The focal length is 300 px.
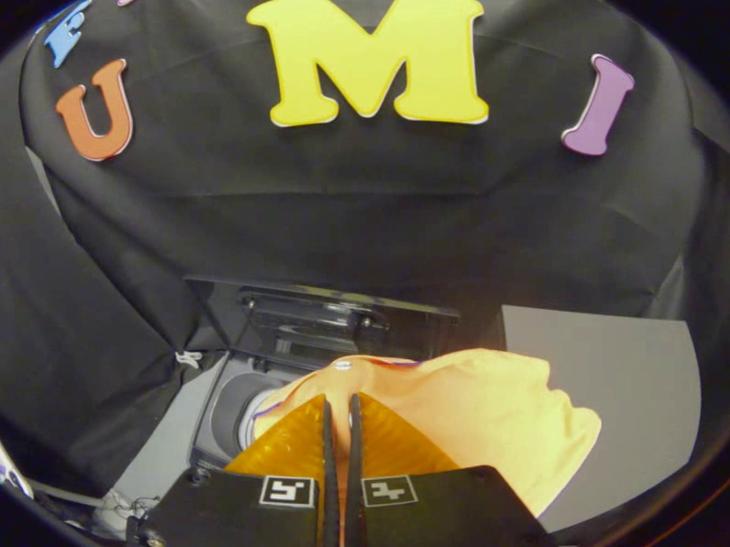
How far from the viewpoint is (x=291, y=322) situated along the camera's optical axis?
37.3 centimetres

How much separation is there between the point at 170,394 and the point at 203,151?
1351 millimetres

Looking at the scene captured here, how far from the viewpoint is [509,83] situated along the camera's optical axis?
13.27 inches

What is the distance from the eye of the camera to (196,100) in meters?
0.395

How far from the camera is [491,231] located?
61.0cm

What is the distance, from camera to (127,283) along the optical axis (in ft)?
2.665

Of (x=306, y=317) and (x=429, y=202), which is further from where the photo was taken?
(x=429, y=202)

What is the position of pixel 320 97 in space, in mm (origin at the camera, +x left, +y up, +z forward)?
(67, 335, 401)

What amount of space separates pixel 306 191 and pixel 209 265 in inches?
17.63

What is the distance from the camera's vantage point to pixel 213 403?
423 millimetres

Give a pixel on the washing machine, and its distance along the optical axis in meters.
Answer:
(228, 408), 0.444 meters

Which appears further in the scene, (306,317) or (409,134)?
(409,134)

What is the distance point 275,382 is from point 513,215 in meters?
0.606

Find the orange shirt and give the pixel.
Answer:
[485,412]

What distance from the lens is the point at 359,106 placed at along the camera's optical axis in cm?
41.2

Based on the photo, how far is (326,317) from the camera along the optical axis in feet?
1.150

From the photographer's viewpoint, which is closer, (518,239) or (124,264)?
(518,239)

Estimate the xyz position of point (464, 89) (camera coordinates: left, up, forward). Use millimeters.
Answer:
(-165, 338, 362)

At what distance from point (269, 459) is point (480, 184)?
22.71 inches
